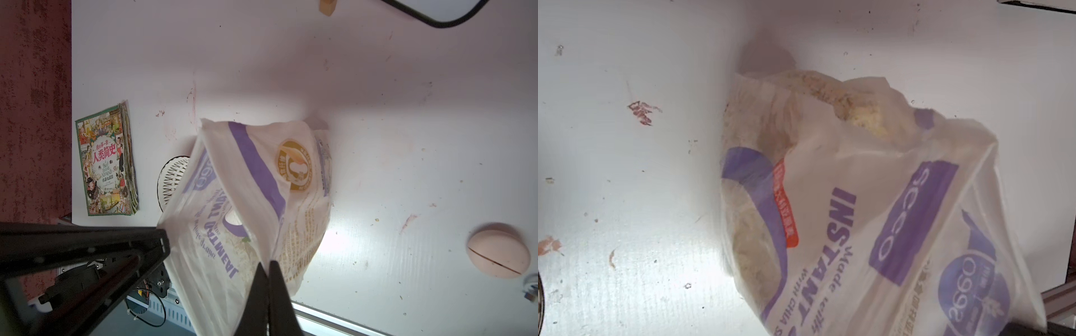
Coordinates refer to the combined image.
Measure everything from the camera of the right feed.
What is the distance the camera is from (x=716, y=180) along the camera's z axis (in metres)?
0.294

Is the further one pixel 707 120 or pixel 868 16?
pixel 868 16

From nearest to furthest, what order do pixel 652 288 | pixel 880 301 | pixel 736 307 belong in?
pixel 880 301 < pixel 652 288 < pixel 736 307

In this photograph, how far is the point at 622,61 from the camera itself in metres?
0.259

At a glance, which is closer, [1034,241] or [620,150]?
[620,150]

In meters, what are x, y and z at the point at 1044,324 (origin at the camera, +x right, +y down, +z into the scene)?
(0.083, 0.051, 0.122)

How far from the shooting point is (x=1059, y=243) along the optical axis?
20.52 inches

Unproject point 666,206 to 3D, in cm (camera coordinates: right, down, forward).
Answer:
(-9.3, 2.5, 28.2)

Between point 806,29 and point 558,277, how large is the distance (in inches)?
8.92

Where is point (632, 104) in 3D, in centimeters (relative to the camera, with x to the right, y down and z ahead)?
(-10.6, -3.6, 26.5)

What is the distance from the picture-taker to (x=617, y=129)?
263mm

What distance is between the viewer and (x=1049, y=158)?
476 mm

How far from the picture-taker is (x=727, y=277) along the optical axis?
309 mm

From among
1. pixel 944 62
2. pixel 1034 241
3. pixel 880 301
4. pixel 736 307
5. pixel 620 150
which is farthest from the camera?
pixel 1034 241

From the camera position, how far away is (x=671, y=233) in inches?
11.27

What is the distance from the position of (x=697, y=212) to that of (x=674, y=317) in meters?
0.074

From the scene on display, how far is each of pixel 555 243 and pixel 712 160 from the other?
0.102 m

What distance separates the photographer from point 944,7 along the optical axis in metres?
0.360

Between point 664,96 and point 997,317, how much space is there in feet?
0.765

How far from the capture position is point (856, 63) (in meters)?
0.329

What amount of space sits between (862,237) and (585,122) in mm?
203

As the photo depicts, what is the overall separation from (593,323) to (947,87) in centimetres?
34.5

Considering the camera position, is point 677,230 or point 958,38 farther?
point 958,38
